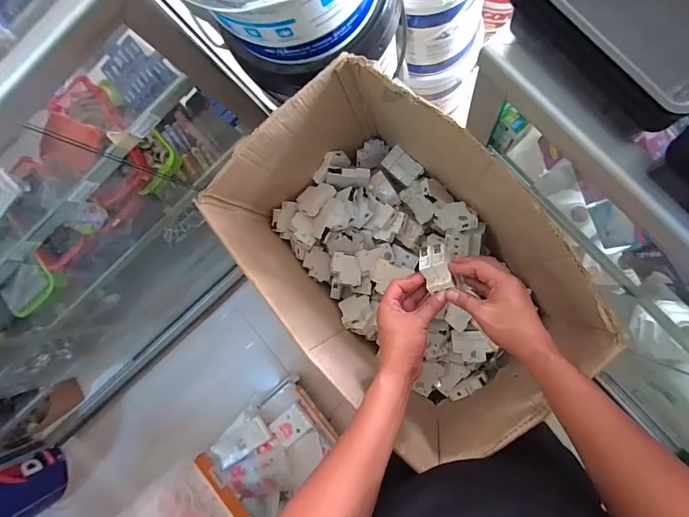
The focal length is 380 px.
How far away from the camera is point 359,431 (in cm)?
43.4

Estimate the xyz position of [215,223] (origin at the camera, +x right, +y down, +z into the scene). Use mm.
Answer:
(-190, -53, 581)

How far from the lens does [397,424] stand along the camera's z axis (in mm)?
453

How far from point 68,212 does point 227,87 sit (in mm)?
405

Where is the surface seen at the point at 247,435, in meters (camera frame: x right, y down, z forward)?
(-0.338, 0.630, 1.376)

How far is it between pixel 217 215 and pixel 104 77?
578 millimetres

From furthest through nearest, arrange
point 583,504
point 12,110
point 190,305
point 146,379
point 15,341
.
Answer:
point 146,379, point 190,305, point 15,341, point 12,110, point 583,504

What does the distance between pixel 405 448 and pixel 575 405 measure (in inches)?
9.10

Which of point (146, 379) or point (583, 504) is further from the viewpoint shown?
point (146, 379)

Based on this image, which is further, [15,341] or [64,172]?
[15,341]

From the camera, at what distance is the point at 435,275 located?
1.730ft

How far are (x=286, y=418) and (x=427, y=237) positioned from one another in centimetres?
88.1

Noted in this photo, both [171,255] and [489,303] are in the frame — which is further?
[171,255]

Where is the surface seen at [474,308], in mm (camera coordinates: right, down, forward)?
(168, 64, 469)

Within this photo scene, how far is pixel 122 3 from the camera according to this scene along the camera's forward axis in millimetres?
451

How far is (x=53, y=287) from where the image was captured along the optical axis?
0.933 metres

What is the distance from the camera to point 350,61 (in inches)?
21.25

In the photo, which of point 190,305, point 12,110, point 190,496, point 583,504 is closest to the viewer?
point 583,504

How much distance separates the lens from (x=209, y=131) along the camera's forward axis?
1.186 metres

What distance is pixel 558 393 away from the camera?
39.0 centimetres

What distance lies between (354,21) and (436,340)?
58.6cm

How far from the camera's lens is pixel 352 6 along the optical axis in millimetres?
499

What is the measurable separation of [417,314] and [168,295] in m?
1.075
